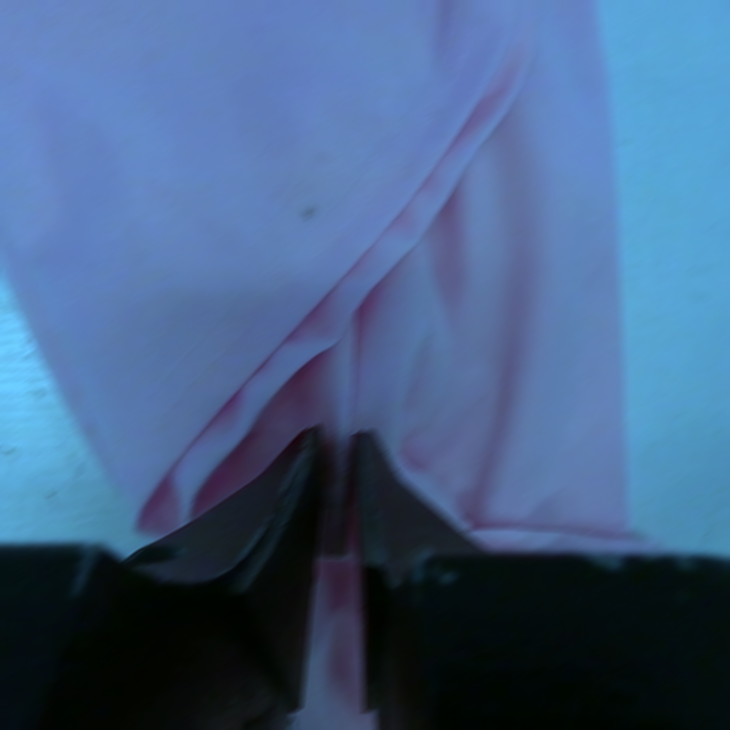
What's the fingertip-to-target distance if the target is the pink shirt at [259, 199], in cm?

~7.4 cm

